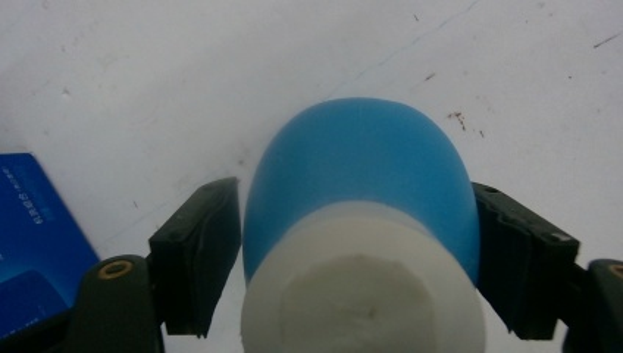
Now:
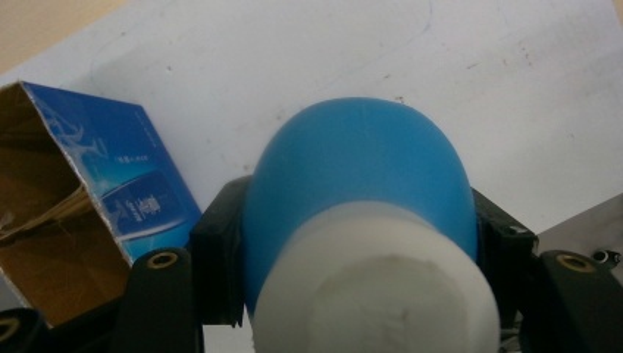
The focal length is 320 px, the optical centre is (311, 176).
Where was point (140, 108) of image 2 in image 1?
[28, 158]
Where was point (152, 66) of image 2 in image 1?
[40, 91]
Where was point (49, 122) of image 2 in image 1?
out of view
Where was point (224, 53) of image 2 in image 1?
[145, 61]
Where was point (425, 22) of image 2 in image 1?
out of view
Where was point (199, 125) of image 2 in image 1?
[118, 180]
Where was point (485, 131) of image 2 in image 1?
out of view
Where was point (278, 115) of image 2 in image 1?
[240, 158]
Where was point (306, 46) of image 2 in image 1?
[279, 35]
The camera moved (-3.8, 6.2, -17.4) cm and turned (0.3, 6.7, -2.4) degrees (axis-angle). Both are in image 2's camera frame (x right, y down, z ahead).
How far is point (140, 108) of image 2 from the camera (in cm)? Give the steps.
In image 1: (28, 158)
Lens distortion: small
Corrected for the turn = (28, 158) rotated by (-0.3, -6.7, 2.4) degrees = (-45, 143)
Parallax in x = -45 - 140 = -185 px
Pixels from centre = -45 - 311 = -356 px
Depth = (focal length × move right - pixels from centre × move ahead) / parallax = (320 × (-3.8) - (-356) × (-17.4)) / (-185) = (-1216 - 6194.4) / (-185) = -7410.4 / (-185) = 40.1 cm
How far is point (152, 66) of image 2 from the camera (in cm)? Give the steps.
In image 1: (40, 91)
Lens distortion: small
Corrected for the turn = (40, 91) rotated by (-0.3, -6.7, 2.4) degrees = (-27, 70)
Parallax in x = -27 - 152 = -179 px
Pixels from centre = -27 - 311 = -338 px
Depth = (focal length × move right - pixels from centre × move ahead) / parallax = (320 × (-3.8) - (-338) × (-17.4)) / (-179) = (-1216 - 5881.2) / (-179) = -7097.2 / (-179) = 39.6 cm
